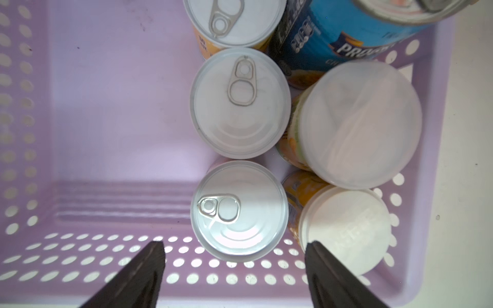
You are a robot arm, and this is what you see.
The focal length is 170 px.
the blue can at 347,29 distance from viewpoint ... 9.3 centimetres
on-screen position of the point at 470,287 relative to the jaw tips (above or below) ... Below
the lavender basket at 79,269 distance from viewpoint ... 13.3 centimetres
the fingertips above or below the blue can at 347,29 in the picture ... Below
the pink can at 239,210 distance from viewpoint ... 13.6 centimetres
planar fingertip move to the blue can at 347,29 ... Right: 5.8 centimetres, up: 10.2 centimetres
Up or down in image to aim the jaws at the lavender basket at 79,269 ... Down
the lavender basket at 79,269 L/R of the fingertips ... Left
